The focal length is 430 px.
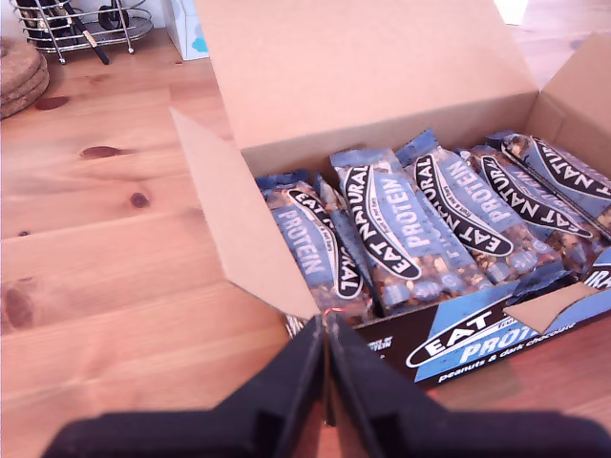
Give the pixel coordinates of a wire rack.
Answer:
(82,24)

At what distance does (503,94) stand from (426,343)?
20.7 centimetres

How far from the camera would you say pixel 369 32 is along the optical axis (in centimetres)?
30.1

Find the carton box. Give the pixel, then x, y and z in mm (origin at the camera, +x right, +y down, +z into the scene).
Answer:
[383,86], at (48, -100, 293)

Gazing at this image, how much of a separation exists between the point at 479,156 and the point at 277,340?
186 millimetres

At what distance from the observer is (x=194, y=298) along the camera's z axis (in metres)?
0.30

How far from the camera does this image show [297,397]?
85mm

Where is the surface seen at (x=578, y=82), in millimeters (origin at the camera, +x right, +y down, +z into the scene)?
(185, -106, 302)

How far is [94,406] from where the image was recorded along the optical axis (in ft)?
0.79

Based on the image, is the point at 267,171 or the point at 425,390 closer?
the point at 425,390

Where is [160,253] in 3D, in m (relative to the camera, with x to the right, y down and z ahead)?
(-0.115, 0.014, 0.328)

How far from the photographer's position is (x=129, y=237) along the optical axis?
0.34 metres

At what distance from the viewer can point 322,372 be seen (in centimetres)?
11.8

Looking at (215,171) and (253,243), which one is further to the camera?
(215,171)

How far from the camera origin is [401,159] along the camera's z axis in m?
0.30

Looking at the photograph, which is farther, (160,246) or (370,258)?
(160,246)

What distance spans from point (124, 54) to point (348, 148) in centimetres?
44.8

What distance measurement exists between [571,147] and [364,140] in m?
0.15

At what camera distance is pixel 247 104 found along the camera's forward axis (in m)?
0.27
